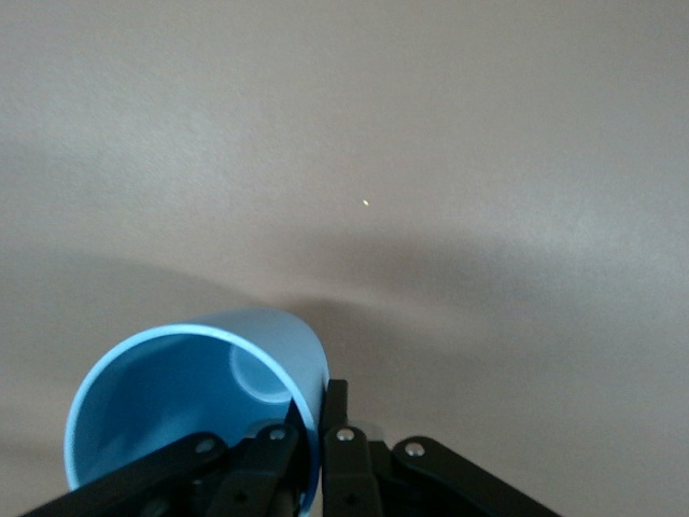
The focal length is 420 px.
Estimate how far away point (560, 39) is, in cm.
24.4
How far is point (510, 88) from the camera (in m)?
0.246
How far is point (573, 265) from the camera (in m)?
0.263
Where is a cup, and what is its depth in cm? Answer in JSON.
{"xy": [221, 374], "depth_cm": 20.4}
